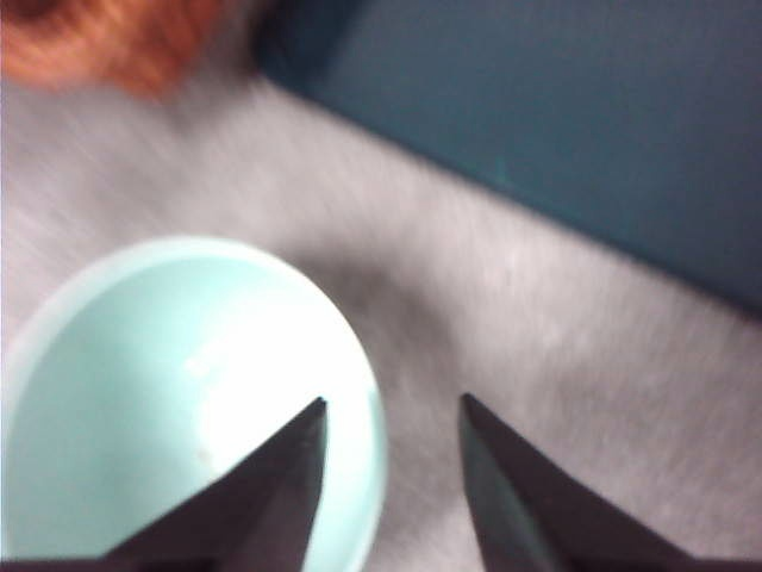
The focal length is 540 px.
Horizontal alignment with the flat dark teal plate near (x=573, y=130) requires moving which way, left or right? -> right
Should the hand be moved left or right to match up with the teal bowl near (x=155, y=404)? -> left
In the gripper's own coordinates, how far up or down is the flat dark teal plate near (x=573, y=130) from its approach axis in cm? Round it. -> up by 5 centimetres
